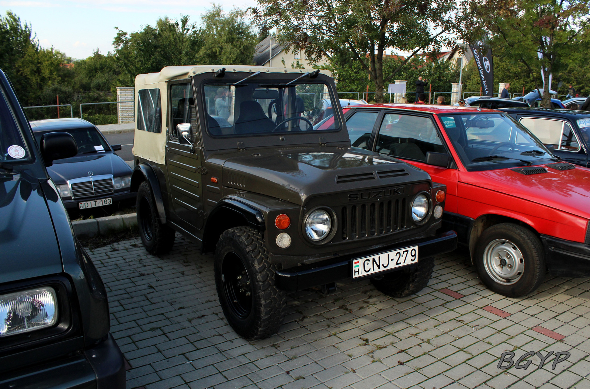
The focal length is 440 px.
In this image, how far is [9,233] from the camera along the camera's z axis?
1944 millimetres

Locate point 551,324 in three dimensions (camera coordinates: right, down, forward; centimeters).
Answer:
(228, 116, 391)

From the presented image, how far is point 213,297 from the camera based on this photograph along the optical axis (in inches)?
175

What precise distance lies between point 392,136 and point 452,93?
82.4ft

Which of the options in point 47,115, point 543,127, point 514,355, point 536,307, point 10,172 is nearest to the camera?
point 10,172

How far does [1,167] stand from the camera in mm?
2572

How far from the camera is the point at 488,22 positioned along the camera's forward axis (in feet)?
31.1

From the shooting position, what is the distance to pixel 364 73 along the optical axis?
98.9ft

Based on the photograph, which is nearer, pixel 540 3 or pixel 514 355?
pixel 514 355

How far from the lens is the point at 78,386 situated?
5.89 feet

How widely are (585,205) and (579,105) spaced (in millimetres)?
14393

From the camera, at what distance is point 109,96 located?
36375 millimetres

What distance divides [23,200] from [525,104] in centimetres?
1473

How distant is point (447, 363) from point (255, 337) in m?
1.48

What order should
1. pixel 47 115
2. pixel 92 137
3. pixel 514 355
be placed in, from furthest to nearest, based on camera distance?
pixel 47 115 → pixel 92 137 → pixel 514 355

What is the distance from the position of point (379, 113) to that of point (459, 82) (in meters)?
25.7

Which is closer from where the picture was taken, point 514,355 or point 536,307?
point 514,355

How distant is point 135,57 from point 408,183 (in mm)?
33877

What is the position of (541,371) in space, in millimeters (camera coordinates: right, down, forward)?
(1806, 1295, 3211)

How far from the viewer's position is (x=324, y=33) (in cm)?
1028

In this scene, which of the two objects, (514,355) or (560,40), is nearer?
(514,355)

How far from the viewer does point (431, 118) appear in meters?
5.22

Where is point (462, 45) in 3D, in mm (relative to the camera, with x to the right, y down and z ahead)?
(4103, -3647, 10742)
